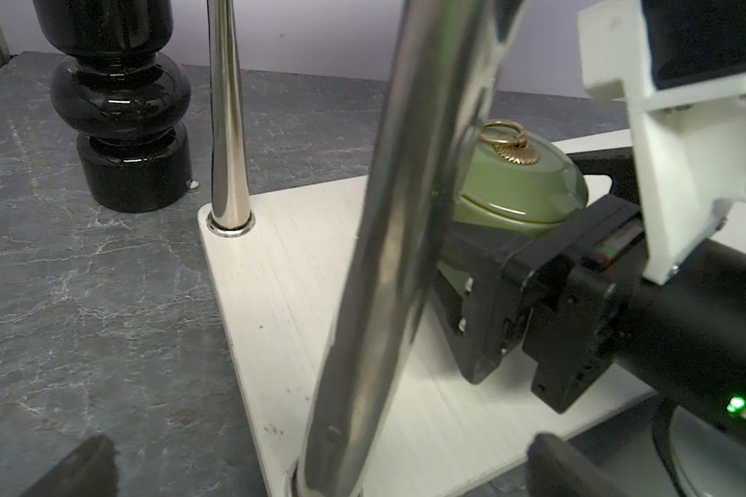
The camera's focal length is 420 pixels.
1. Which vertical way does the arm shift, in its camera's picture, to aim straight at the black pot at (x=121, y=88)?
up
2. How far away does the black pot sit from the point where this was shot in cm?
30.6 cm
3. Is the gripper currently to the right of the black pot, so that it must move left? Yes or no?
yes
